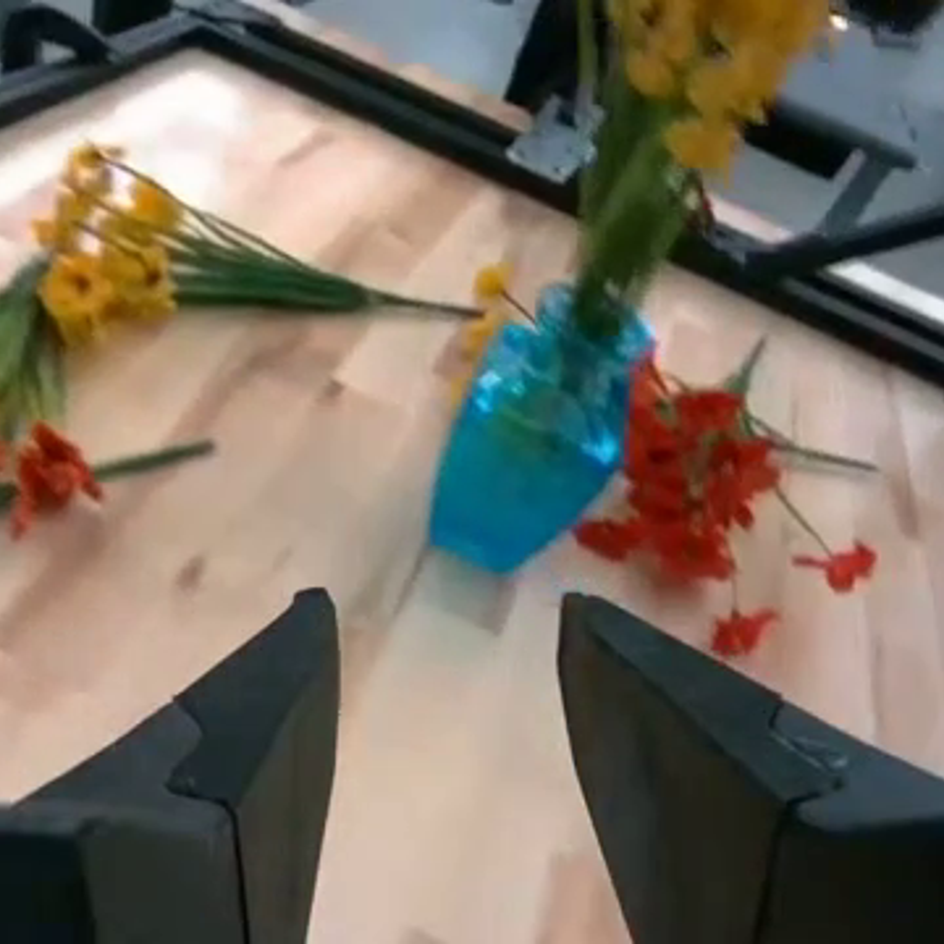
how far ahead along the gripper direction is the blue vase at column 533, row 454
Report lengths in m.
0.22 m

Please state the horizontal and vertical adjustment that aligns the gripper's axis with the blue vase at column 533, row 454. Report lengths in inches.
Right 2 in and down 2 in

